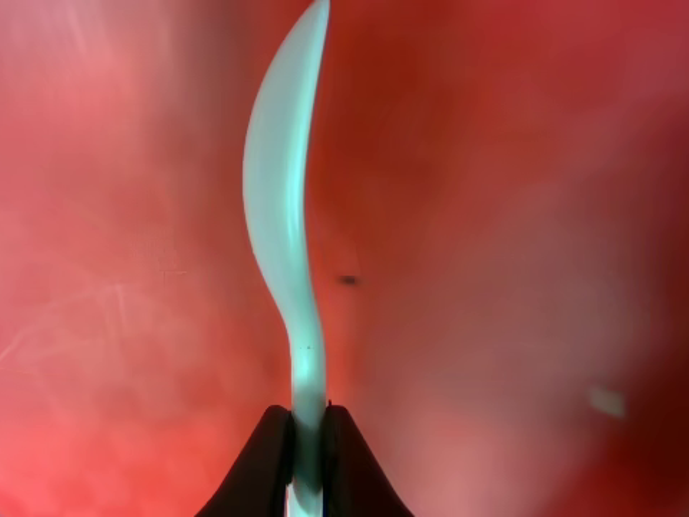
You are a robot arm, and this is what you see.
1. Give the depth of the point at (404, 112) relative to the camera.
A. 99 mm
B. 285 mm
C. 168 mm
A.
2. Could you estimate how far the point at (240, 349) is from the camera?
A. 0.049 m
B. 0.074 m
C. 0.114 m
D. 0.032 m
C.
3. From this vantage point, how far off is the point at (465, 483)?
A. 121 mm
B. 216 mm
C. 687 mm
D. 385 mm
A.
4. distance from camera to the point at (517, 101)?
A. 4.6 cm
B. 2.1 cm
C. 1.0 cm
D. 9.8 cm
D.
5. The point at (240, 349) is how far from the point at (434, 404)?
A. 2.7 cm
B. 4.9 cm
B.
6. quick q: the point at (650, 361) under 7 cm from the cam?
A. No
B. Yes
A.
